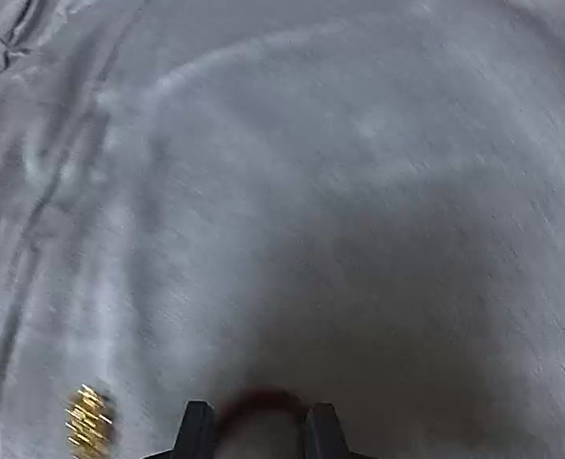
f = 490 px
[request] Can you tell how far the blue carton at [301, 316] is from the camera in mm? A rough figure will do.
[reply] No blue carton in view
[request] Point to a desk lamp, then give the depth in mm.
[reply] Desk lamp not found
